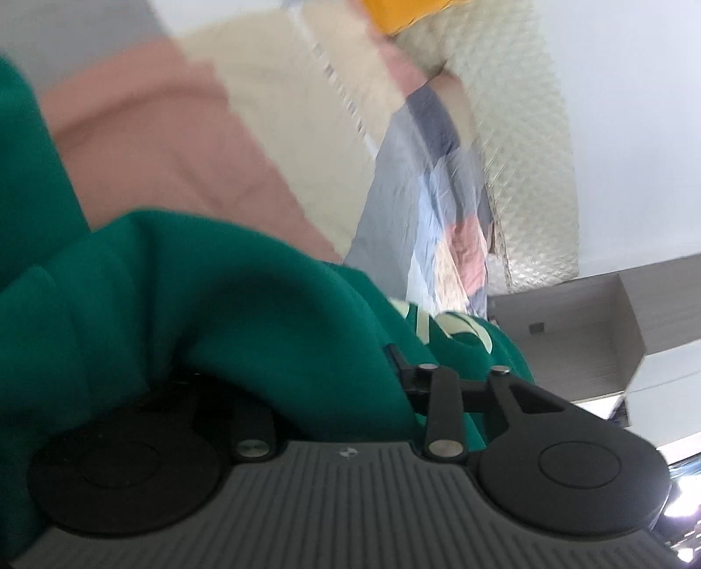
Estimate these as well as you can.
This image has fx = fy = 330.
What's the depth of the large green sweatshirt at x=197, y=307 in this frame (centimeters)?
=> 8.5 cm.
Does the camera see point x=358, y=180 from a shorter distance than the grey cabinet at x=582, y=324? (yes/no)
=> Yes.
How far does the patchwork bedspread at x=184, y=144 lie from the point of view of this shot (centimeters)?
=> 15.6 cm.
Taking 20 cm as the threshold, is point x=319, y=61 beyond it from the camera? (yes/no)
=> Yes.
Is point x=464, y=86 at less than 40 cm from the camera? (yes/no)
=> No.
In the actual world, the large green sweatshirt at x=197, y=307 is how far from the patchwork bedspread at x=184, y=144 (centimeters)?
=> 11.9 cm.
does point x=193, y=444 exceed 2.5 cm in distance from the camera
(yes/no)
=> Yes.
